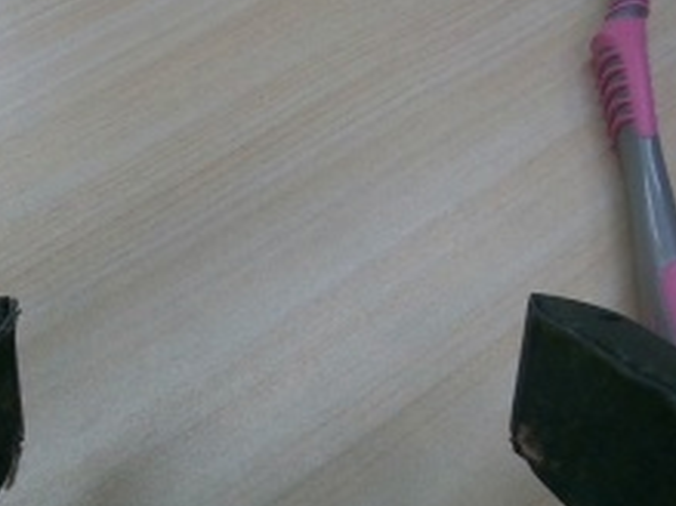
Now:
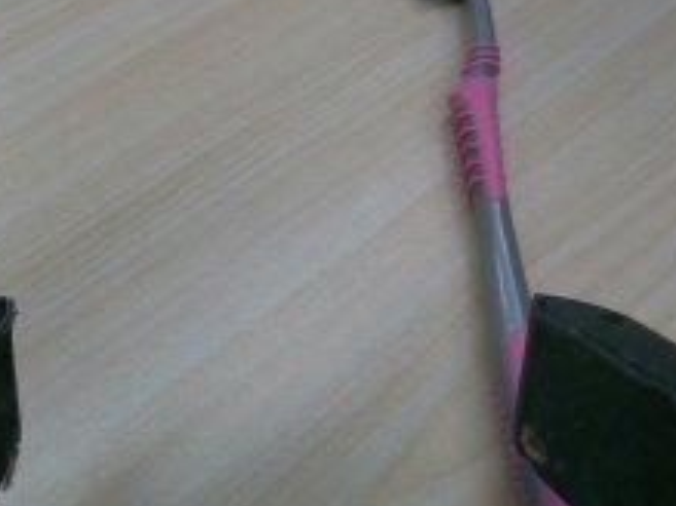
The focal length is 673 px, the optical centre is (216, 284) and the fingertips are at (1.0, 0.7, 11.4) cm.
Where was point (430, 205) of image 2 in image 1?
[570, 145]
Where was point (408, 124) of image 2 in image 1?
[546, 68]
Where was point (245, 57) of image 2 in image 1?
[374, 2]
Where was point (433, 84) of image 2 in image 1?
[574, 29]
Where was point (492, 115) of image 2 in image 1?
[642, 55]
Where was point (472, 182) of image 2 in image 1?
[620, 120]
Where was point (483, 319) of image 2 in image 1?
[629, 256]
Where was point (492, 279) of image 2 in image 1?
[642, 216]
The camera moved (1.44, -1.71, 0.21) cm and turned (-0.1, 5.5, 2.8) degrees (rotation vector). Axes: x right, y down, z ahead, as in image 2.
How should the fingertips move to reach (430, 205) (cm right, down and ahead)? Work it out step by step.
In image 1: (570, 145)
Lens distortion: small
Without the rotation = (570, 145) rotated by (0.1, -5.5, -2.8) degrees = (485, 135)
Shift in y = 135 - 205 = -70 px
Pixels from centre = 135 - 284 = -149 px
Depth = (focal length * move down - pixels from centre * move ahead) / shift = (673 * (-1.71) - (-149) * 0.21) / (-70) = (-1150.83 - (-31.29)) / (-70) = -1119.54 / (-70) = 16.0 cm
Right of the camera = (x - centre x) * depth / focal length = (430 - 216) * 16.0 / 673 = 5.1 cm
Down from the camera = (y - centre y) * depth / focal length = (205 - 284) * 16.0 / 673 = -1.9 cm
From the fingertips = (right, down, depth) - fingertips = (5.1, -1.9, 16.0) - (1.0, 0.7, 11.4) = (4.1, -2.6, 4.6) cm
Would closing now pinch that exact spot? no
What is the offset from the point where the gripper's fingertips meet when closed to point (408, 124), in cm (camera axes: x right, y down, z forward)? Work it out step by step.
In image 1: (546, 68)
Lens distortion: small
Without the rotation = (546, 68) rotated by (0.1, -5.5, -2.8) degrees = (459, 62)
Shift in y = 62 - 124 = -62 px
Pixels from centre = 62 - 284 = -222 px
Depth = (focal length * move down - pixels from centre * move ahead) / shift = (673 * (-1.71) - (-222) * 0.21) / (-62) = (-1150.83 - (-46.62)) / (-62) = -1104.21 / (-62) = 17.8 cm
Right of the camera = (x - centre x) * depth / focal length = (408 - 216) * 17.8 / 673 = 5.1 cm
Down from the camera = (y - centre y) * depth / focal length = (124 - 284) * 17.8 / 673 = -4.2 cm
From the fingertips = (right, down, depth) - fingertips = (5.1, -4.2, 17.8) - (1.0, 0.7, 11.4) = (4.1, -4.9, 6.4) cm
Would closing now pinch that exact spot? no
